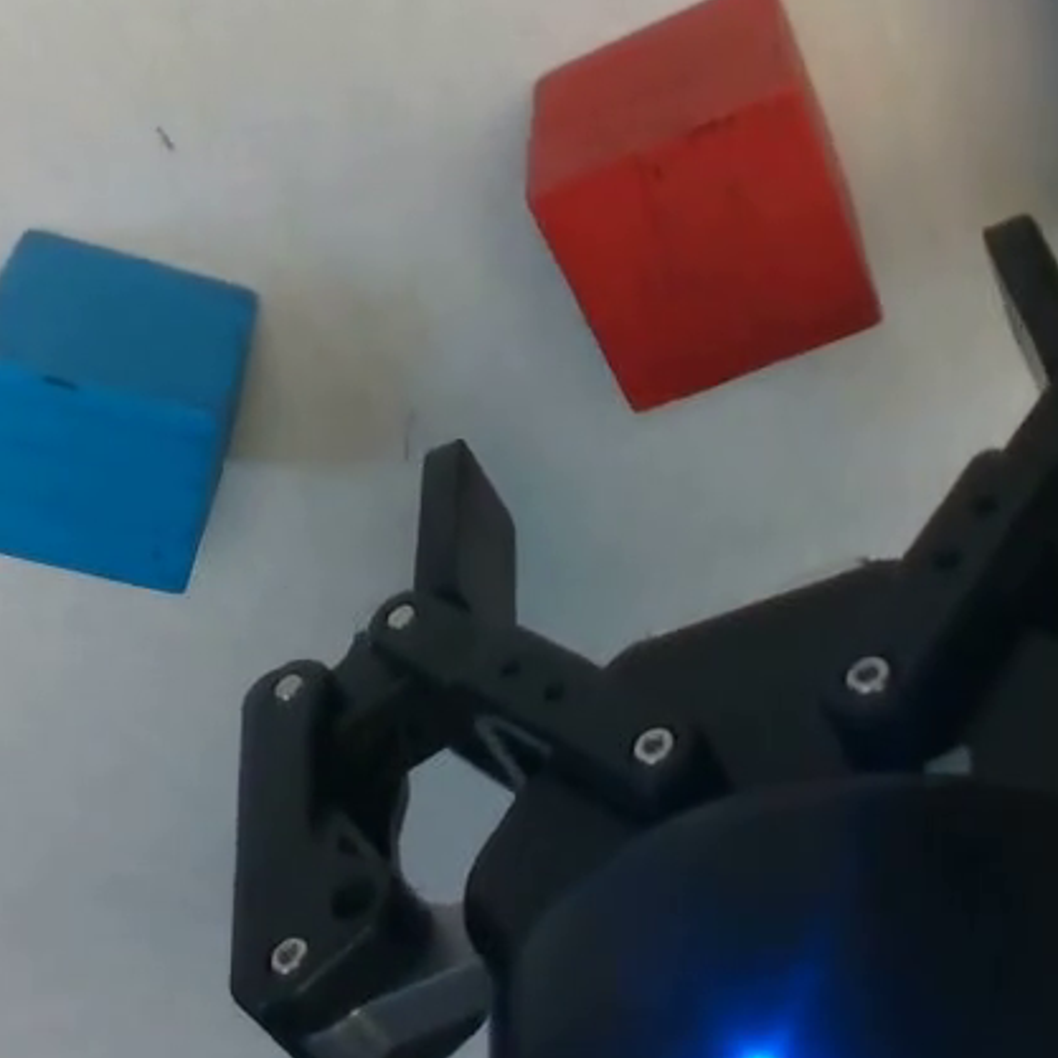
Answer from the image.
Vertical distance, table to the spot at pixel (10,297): 1.1 inches
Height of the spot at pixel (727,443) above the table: 0.0 inches
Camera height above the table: 11.4 inches
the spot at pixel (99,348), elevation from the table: 1.4 inches
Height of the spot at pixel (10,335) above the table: 1.6 inches
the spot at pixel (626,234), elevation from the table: 2.0 inches
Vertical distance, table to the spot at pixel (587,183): 2.0 inches
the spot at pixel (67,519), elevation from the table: 1.9 inches
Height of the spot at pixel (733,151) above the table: 2.0 inches
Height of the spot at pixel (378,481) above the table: 0.0 inches
